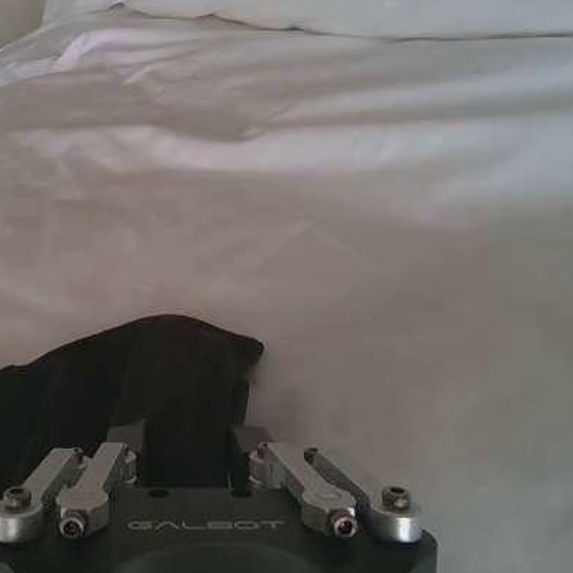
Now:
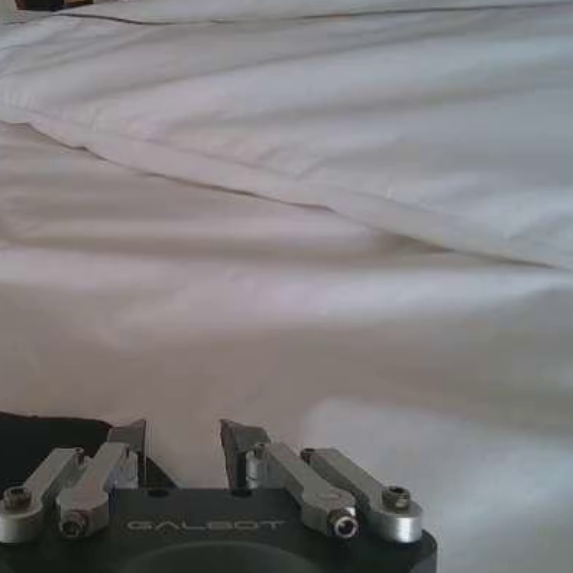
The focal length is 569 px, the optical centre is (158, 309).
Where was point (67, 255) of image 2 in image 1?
[344, 131]
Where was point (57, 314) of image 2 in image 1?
[346, 196]
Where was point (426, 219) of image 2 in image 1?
out of view
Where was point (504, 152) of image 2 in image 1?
out of view
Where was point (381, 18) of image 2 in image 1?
out of view
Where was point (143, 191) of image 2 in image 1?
[407, 56]
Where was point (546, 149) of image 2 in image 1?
out of view
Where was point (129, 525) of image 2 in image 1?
on the gripper
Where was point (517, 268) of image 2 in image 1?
out of view
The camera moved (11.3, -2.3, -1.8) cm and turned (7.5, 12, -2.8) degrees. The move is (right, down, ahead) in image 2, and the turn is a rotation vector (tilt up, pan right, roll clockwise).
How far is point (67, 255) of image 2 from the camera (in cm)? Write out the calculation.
Same point in image 1: (344, 131)
Lens distortion: small
Corrected for the turn = (344, 131) rotated by (-7.5, -12, 2.8) degrees = (221, 222)
Disparity in x = 221 − 67 = 154 px
Pixels from centre = 221 − 158 = 63 px
Depth = (focal length × move right − pixels from centre × move ahead) ÷ disparity = (569 × 11.3 − 63 × (-1.8)) ÷ 154 = (6429.7 − (-113.4)) ÷ 154 = 6543.1 ÷ 154 = 42.5 cm
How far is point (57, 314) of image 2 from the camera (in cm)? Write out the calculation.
Same point in image 1: (346, 196)
Lens distortion: small
Corrected for the turn = (346, 196) rotated by (-7.5, -12, 2.8) degrees = (222, 281)
Disparity in x = 222 − 57 = 165 px
Pixels from centre = 222 − 158 = 64 px
Depth = (focal length × move right − pixels from centre × move ahead) ÷ disparity = (569 × 11.3 − 64 × (-1.8)) ÷ 165 = (6429.7 − (-115.2)) ÷ 165 = 6544.9 ÷ 165 = 39.7 cm
